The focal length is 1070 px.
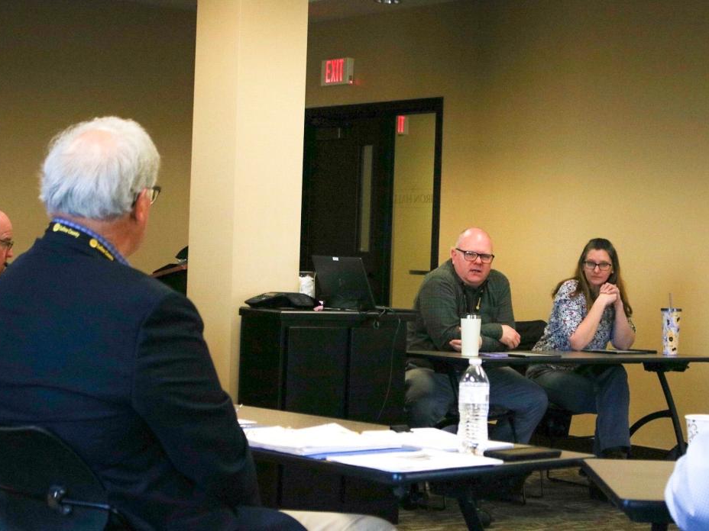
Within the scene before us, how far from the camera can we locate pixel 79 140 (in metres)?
2.03

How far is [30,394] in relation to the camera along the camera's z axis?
1866 mm

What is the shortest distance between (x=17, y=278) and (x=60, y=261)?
0.09m

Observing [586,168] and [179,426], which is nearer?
[179,426]

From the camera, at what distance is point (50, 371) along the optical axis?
6.08 ft

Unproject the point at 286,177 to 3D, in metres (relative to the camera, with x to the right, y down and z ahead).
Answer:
(-0.34, -0.44, 5.33)

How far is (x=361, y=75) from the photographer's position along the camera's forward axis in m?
8.95

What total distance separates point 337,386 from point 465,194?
3.60 m

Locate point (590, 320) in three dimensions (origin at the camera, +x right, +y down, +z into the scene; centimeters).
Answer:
(128, 30, 578)

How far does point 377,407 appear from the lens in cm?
508

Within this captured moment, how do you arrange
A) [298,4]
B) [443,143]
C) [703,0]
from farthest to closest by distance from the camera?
[443,143] > [703,0] > [298,4]

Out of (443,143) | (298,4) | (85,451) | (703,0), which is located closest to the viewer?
(85,451)

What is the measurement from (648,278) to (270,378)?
10.7ft

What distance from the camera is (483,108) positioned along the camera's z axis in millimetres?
8163

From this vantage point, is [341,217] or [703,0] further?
[341,217]

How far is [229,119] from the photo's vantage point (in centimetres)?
517

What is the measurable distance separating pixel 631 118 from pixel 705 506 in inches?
239

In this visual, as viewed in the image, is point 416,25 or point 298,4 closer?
point 298,4

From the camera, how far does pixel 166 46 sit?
913cm

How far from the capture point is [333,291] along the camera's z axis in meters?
5.18

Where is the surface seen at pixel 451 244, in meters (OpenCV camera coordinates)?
(0.76, -0.16, 8.28)

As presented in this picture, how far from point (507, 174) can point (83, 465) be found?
21.3 feet

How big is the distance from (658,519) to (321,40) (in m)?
7.82
